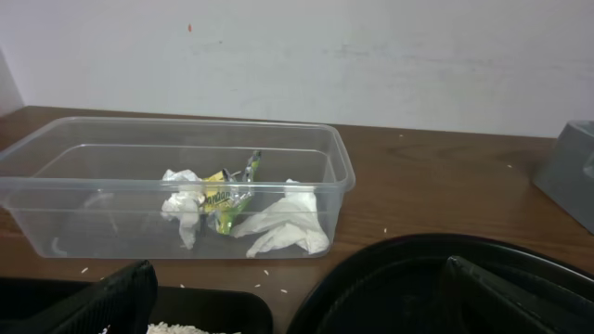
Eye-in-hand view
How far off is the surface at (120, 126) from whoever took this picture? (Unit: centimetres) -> It's about 34.9 cm away.
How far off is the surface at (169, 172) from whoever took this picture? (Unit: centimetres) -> It's about 35.4 cm away.
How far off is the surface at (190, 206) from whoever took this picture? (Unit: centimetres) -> It's about 26.6 cm away.
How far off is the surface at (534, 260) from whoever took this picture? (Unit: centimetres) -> It's about 30.9 cm away.
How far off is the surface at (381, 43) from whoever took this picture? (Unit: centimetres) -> It's about 53.2 cm away.
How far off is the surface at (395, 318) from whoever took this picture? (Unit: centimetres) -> It's about 25.7 cm away.
